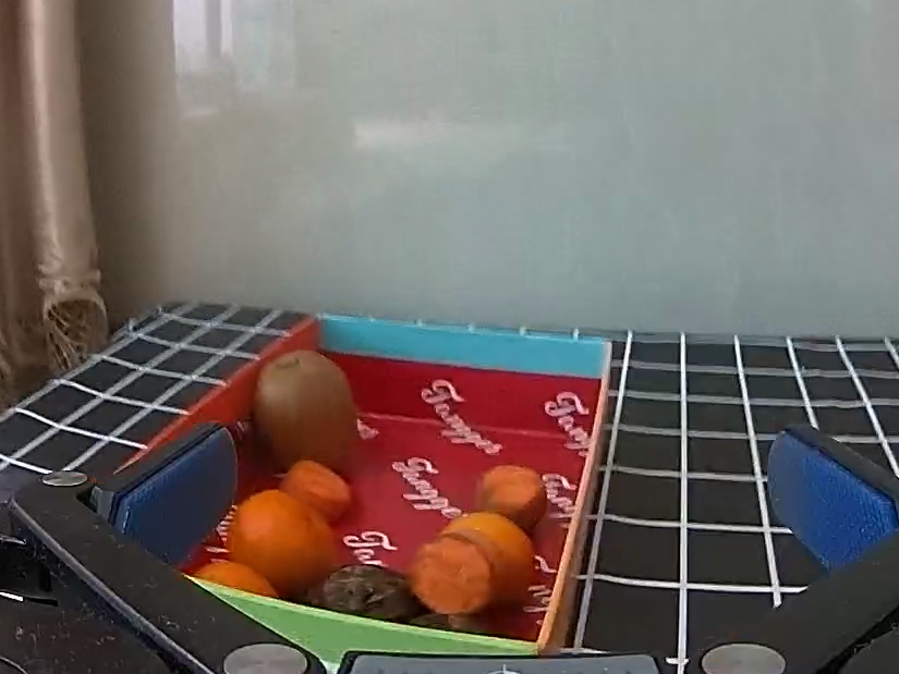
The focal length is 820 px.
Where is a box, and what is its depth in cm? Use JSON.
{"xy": [453, 403], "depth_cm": 44.1}
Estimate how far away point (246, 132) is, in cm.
65.8
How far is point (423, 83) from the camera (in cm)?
62.3
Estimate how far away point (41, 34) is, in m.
0.583
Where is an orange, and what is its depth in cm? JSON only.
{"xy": [278, 536], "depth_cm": 27.7}
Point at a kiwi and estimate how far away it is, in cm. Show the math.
Location: (302, 413)
Opposite edges: (253, 412), (354, 412)
Size in the image = 354 − 253 = 101 px
True size ≈ 4.8 cm
Distance from the camera = focal length × true size / size in the image = 820 × 4.8 / 101 = 39.0 cm
